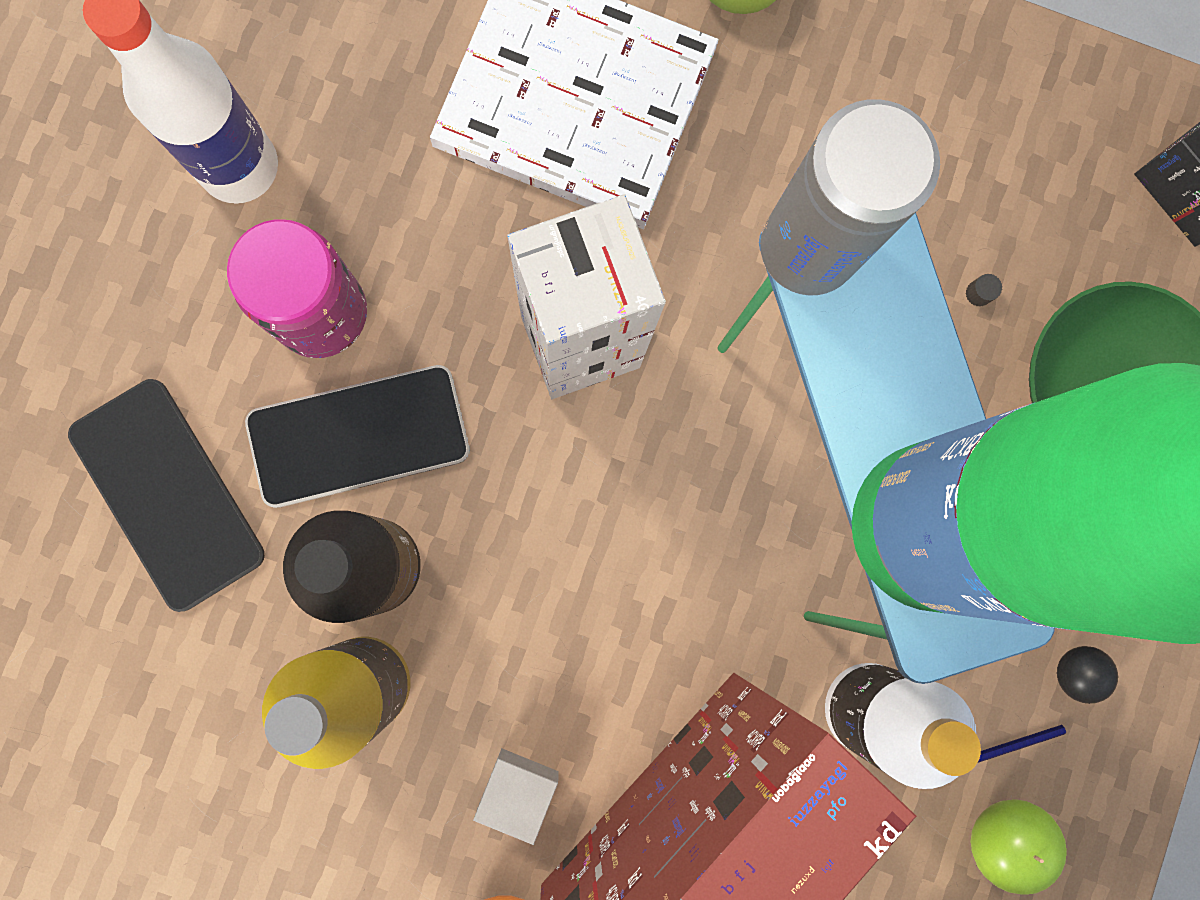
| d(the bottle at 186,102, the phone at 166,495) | 0.28 m |
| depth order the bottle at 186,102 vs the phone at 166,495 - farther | the phone |
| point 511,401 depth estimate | 0.81 m |
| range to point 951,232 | 0.84 m |
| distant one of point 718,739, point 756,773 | point 718,739 |
